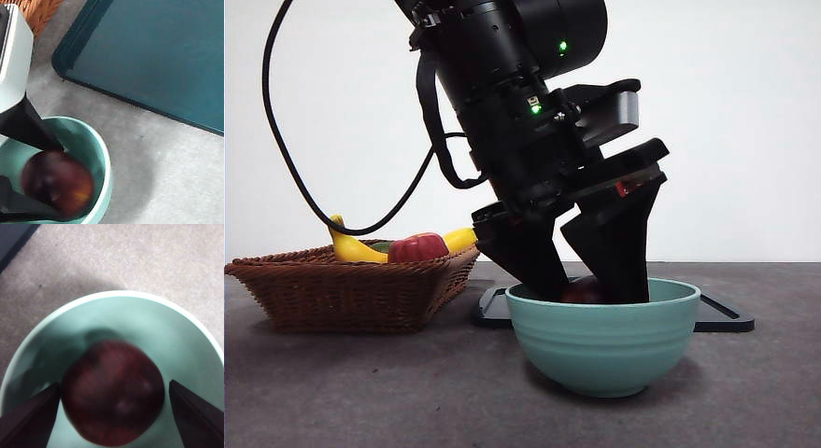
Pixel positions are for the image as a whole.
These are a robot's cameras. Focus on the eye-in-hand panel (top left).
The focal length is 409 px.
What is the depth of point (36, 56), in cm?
47.8
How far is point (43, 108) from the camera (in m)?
0.45
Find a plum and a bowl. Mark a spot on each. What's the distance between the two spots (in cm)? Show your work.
Plum: at (57, 183), depth ≈ 33.0 cm
Bowl: at (101, 159), depth ≈ 34.0 cm
Difference in the image plane ≈ 4.0 cm
Depth difference = 34.0 − 33.0 = 1.0 cm
Total distance = √(difference in the image plane² + depth difference²) = √(4.0² + 1.0²) = 4.1 cm
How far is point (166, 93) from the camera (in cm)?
40.4
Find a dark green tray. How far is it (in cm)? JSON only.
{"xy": [203, 50], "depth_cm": 41.2}
